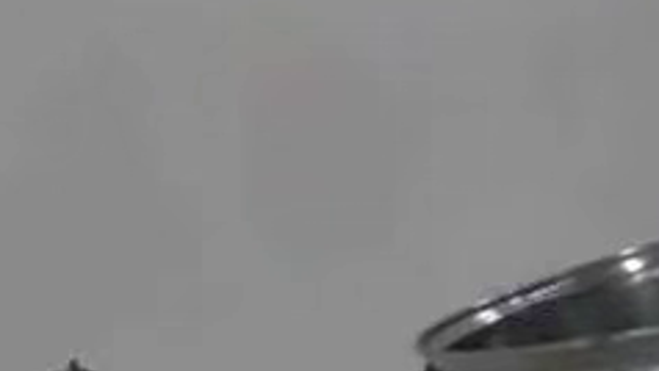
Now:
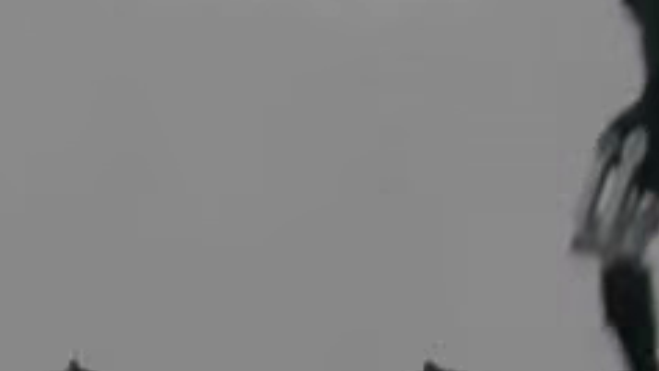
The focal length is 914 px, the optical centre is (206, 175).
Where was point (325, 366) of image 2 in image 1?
[286, 285]
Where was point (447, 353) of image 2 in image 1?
[403, 267]
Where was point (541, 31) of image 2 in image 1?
out of view
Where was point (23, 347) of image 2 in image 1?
out of view
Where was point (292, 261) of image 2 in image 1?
[250, 184]
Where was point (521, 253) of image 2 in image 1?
[473, 168]
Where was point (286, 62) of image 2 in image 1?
out of view
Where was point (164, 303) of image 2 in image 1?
[126, 229]
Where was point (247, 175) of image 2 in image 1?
[203, 101]
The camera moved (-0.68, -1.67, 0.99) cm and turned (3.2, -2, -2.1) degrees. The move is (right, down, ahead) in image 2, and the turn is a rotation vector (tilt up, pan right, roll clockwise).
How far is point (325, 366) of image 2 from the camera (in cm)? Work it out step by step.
Match in image 1: (286, 285)
Lens distortion: small
Corrected for the turn = (286, 285) rotated by (-3.2, 2, 2.1) degrees = (314, 341)
Parallax in y = 341 - 366 = -25 px
Pixels from centre = 341 - 175 = 166 px
Depth = (focal length × move down - pixels from centre × move ahead) / parallax = (914 × (-1.67) - 166 × 0.99) / (-25) = (-1526.38 - 164.34) / (-25) = -1690.72 / (-25) = 67.6 cm
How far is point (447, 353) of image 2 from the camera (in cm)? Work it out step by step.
Match in image 1: (403, 267)
Lens distortion: small
Corrected for the turn = (403, 267) rotated by (-3.2, 2, 2.1) degrees = (434, 328)
Parallax in y = 328 - 353 = -25 px
Pixels from centre = 328 - 175 = 153 px
Depth = (focal length × move down - pixels from centre × move ahead) / parallax = (914 × (-1.67) - 153 × 0.99) / (-25) = (-1526.38 - 151.47) / (-25) = -1677.85 / (-25) = 67.1 cm
